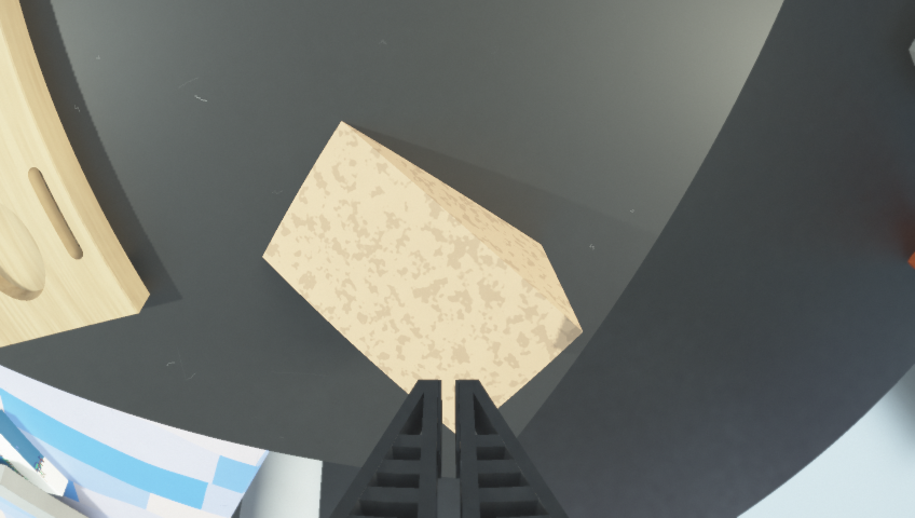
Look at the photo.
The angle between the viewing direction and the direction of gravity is 35 degrees.
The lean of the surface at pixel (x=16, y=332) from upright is 90 degrees.
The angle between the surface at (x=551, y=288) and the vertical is 0 degrees.
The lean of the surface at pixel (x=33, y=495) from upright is 1 degree.
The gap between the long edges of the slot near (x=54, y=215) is 0.3 in.
